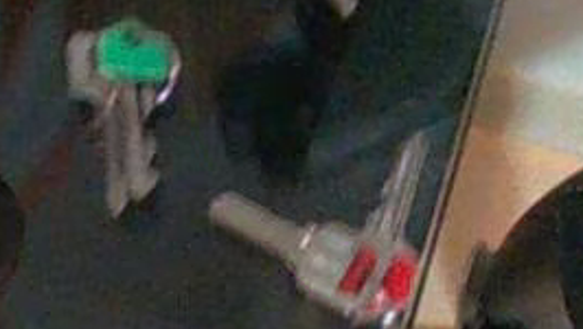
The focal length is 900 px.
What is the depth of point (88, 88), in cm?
24.4
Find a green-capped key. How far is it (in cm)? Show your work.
Pixel: (130, 53)
Opposite edges: (95, 50), (174, 50)
Apparent size = 174 - 95 = 79 px
Real size: about 2.2 cm
Distance from the camera = focal length * real size / apparent size = 900 * 2.2 / 79 = 25.1 cm
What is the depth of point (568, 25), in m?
0.773
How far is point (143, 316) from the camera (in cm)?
22.7
